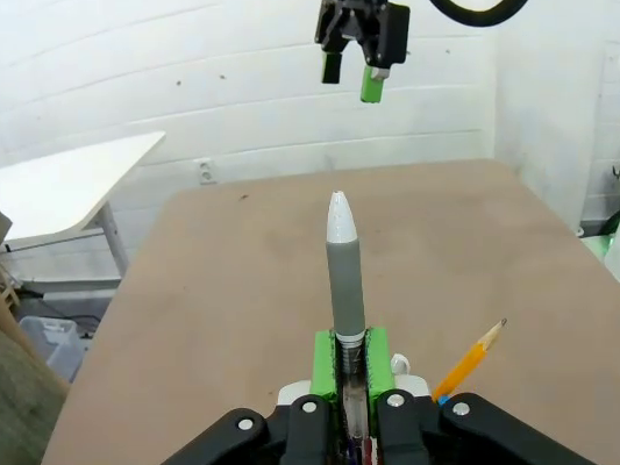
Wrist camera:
1. What distance separates the spot at column 304, row 131 from the camera (m)? No need to be exact.
1.6 m
2. The spot at column 266, row 31 further away than the spot at column 201, row 166? Write 1 for yes and 0 for no.
0
3. The spot at column 544, row 8 — depth (m)? No need to be exact.
1.3 m
4. The spot at column 125, row 212 — depth (m)? No need to be exact.
1.8 m
5. Measure the spot at column 42, row 28 to the spot at column 125, row 212, straight line. Measure in m. No need to be exact.
0.9 m
6. How far back from the lens is the spot at column 42, row 28 (m)? No need to be exact.
1.3 m
